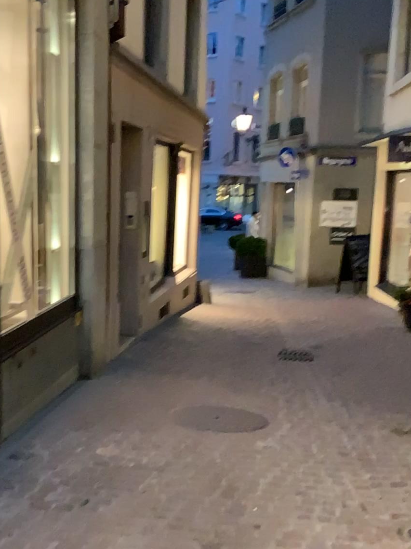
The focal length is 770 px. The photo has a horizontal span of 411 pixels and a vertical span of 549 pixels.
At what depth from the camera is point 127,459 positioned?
418 cm

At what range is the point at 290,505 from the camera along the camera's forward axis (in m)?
3.64

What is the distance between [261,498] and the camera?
12.1 feet

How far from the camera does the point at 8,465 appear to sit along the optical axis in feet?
13.0

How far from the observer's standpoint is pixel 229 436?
15.3ft
